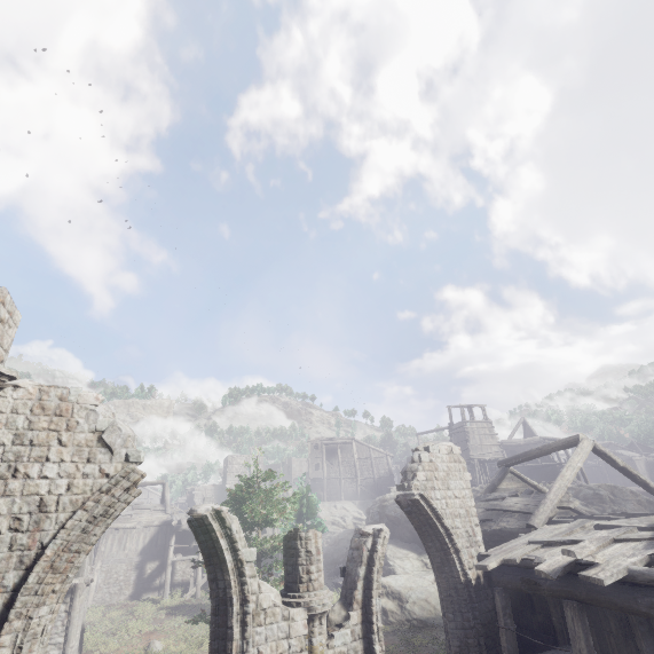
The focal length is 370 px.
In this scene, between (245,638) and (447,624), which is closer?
(245,638)

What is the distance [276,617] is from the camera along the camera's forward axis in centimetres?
777

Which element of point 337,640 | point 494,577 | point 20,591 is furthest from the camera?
point 494,577

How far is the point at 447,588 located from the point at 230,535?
25.0ft

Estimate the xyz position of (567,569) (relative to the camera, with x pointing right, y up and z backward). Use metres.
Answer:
(5.39, -5.50, -8.29)

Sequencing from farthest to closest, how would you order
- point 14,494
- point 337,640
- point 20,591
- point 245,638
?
point 337,640 → point 245,638 → point 14,494 → point 20,591

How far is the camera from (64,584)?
6.40 m

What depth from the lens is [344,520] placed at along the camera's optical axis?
4493 cm

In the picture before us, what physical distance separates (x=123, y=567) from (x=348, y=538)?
20123 millimetres

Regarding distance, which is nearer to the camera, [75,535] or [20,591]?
[20,591]

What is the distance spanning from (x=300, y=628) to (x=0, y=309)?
30.6ft

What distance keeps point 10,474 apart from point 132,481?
2.07 metres

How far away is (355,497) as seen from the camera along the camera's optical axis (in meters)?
52.7

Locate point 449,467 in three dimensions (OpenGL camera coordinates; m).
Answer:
(4.37, -5.13, -13.20)

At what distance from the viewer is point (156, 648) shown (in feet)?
59.7

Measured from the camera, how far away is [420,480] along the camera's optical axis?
39.7ft

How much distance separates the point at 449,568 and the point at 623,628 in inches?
167

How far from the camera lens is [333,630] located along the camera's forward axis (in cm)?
861

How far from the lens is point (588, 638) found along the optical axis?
8.28 metres

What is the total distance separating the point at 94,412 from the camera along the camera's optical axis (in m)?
7.57

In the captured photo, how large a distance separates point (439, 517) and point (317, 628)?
5175mm

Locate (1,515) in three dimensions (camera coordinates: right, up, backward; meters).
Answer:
(-5.81, -3.40, -6.19)

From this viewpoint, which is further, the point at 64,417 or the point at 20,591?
the point at 64,417
